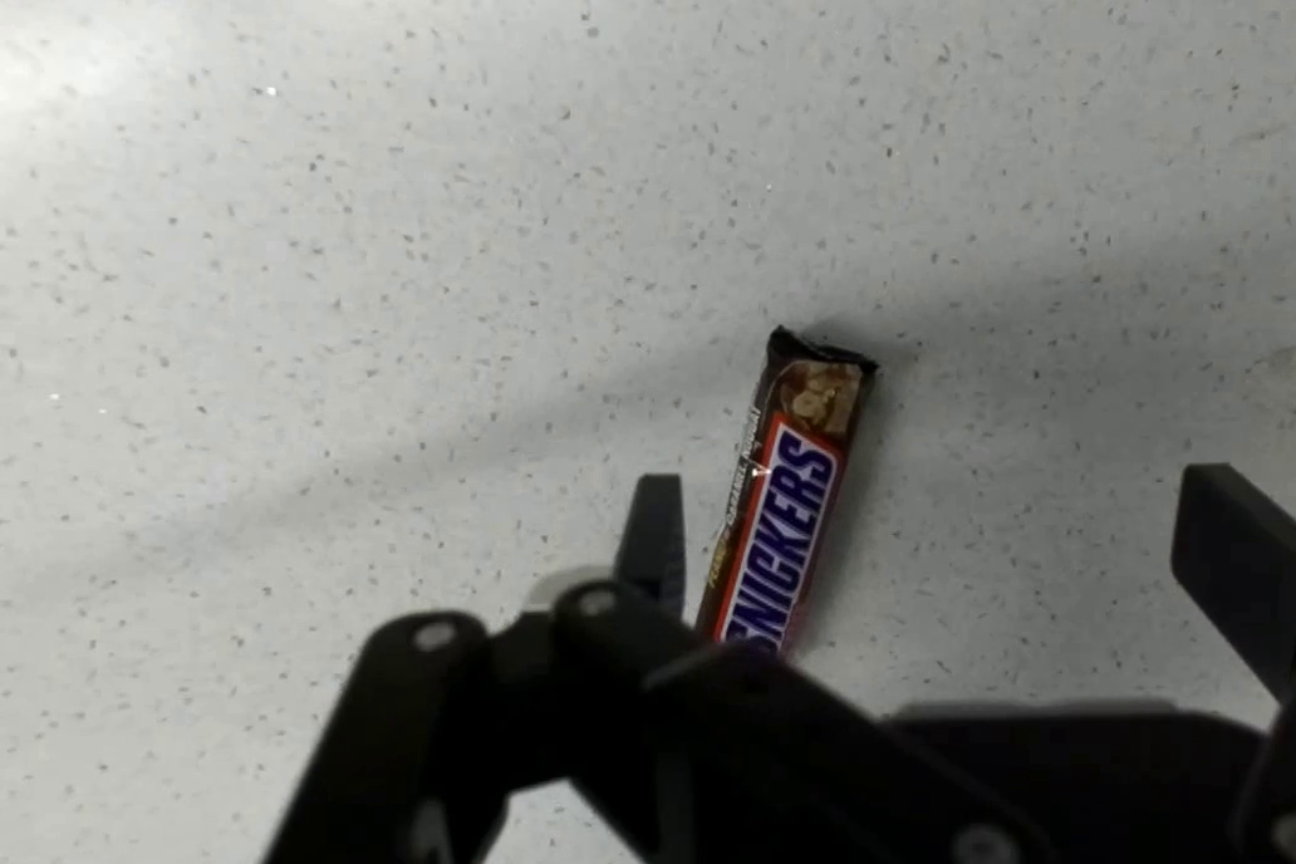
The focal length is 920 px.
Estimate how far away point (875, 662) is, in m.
0.31
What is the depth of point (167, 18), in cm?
24.5
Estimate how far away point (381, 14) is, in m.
0.25
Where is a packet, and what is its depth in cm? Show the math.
Pixel: (780, 513)
Edge pixels: (735, 479), (833, 509)
Span in the image = sqrt((833 - 735)^2 + (509 - 479)^2) = 102 px
Real span ≈ 3.1 cm
Depth = focal length * real span / span in the image = 920 * 3.1 / 102 = 28.0 cm
